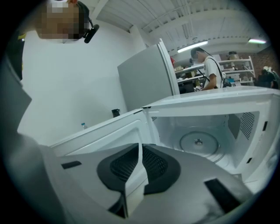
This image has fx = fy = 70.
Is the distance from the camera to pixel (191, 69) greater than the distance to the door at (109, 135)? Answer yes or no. Yes
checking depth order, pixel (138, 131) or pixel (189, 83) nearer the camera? pixel (138, 131)
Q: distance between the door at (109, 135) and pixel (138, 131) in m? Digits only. 0.080
